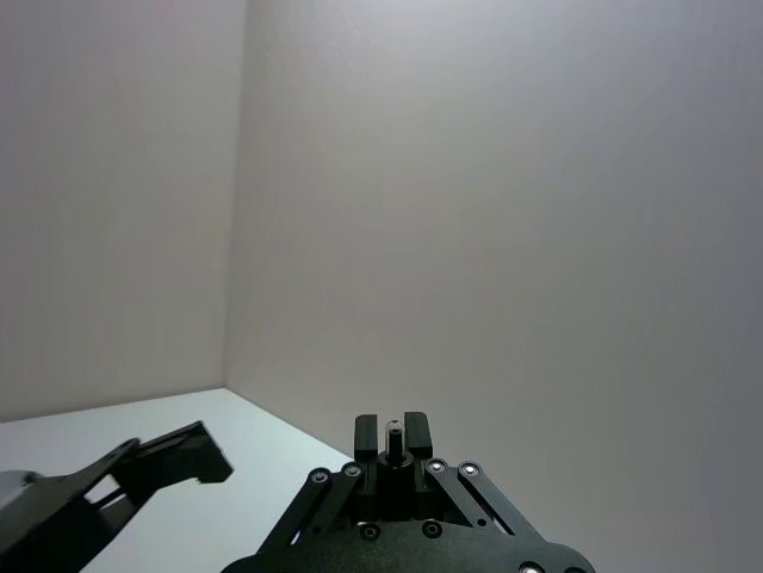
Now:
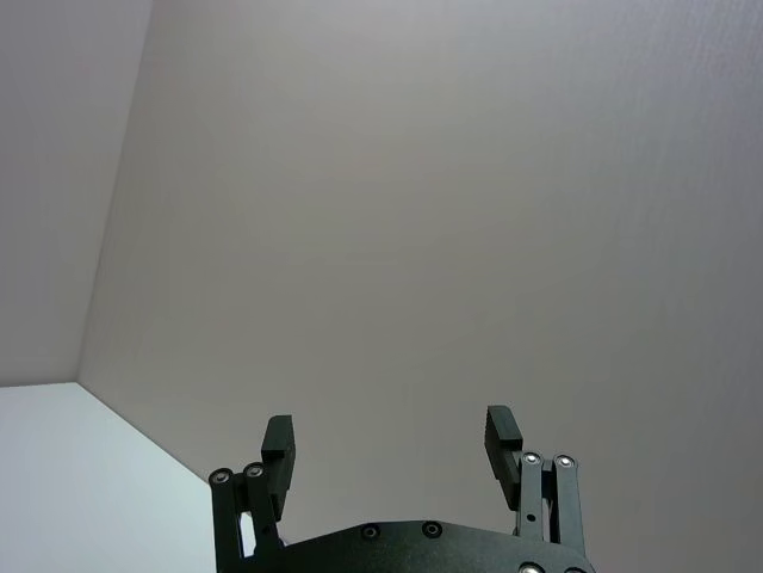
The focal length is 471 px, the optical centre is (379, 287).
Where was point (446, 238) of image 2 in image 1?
[489, 236]
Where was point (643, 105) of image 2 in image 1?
[619, 115]
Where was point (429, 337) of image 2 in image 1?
[488, 312]
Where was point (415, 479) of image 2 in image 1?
[493, 421]
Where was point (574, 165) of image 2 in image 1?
[575, 167]
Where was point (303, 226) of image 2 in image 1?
[382, 243]
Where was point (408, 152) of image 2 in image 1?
[452, 175]
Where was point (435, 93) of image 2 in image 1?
[465, 128]
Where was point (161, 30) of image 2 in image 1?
[252, 109]
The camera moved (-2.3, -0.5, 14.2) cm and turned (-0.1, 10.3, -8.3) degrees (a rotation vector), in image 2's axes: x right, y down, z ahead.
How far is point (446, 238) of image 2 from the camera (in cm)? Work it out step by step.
In image 1: (489, 236)
Lens distortion: small
Without the rotation = (489, 236) rotated by (0.1, -10.3, 8.3) degrees = (409, 246)
Shift in x = 409 - 446 = -37 px
Pixels from centre = 409 - 379 = 30 px
Depth = (focal length * move right - pixels from centre * move ahead) / shift = (471 * (-2.3) - 30 * 14.2) / (-37) = (-1083.3 - 426) / (-37) = -1509.3 / (-37) = 40.8 cm
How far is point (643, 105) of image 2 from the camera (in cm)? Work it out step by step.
In image 1: (619, 115)
Lens distortion: small
Without the rotation = (619, 115) rotated by (0.1, -10.3, 8.3) degrees = (541, 155)
Shift in x = 541 - 643 = -102 px
Pixels from centre = 541 - 379 = 162 px
Depth = (focal length * move right - pixels from centre * move ahead) / shift = (471 * (-2.3) - 162 * 14.2) / (-102) = (-1083.3 - 2300.4) / (-102) = -3383.7 / (-102) = 33.2 cm
